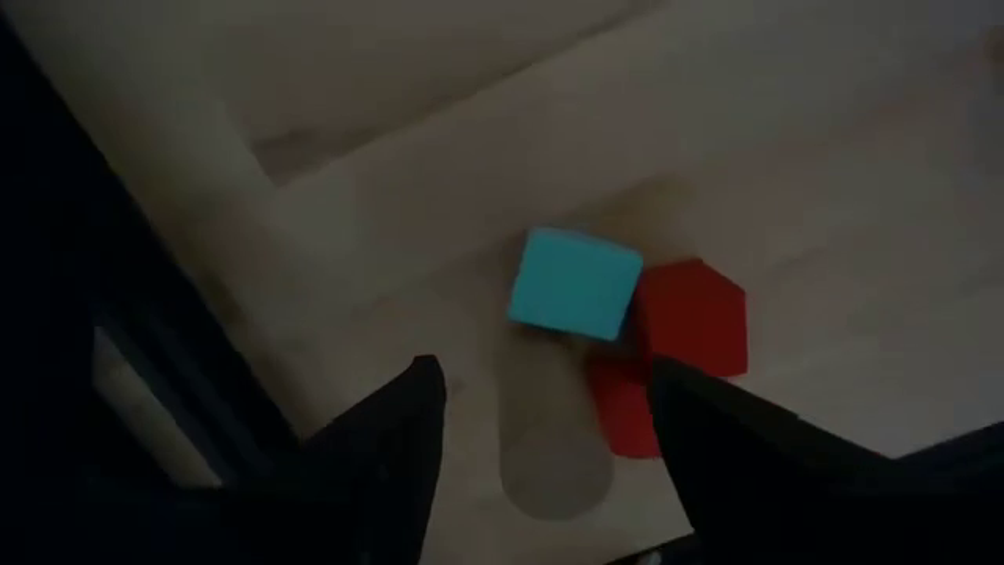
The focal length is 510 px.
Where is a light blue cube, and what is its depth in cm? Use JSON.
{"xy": [574, 283], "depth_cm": 15.6}
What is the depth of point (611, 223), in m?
0.167
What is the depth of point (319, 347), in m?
0.183
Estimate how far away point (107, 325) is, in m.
0.159
